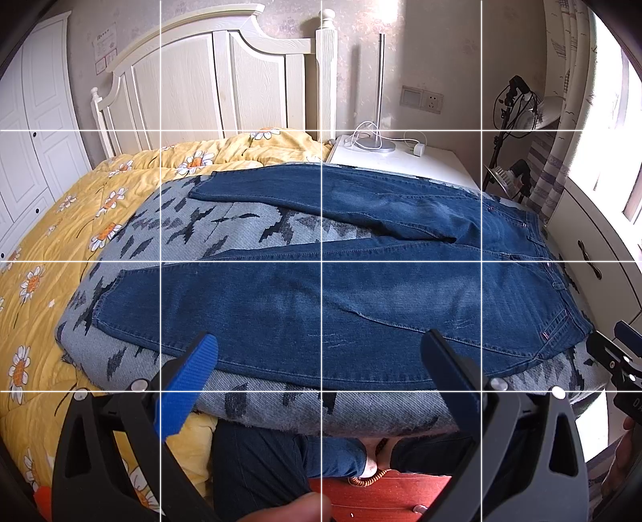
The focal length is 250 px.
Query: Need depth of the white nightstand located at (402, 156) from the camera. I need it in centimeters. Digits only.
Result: 78.3
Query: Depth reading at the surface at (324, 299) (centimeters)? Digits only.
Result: 33.0
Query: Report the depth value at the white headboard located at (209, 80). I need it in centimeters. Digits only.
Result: 77.9
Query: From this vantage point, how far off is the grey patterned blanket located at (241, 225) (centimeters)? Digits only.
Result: 44.7
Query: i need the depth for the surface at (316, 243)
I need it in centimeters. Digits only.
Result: 40.6
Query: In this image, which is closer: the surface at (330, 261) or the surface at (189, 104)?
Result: surface at (330, 261)
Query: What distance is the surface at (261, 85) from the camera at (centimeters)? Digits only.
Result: 79.2
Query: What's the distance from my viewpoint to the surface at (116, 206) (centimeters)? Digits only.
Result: 66.4
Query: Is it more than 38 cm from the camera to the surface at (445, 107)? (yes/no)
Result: yes
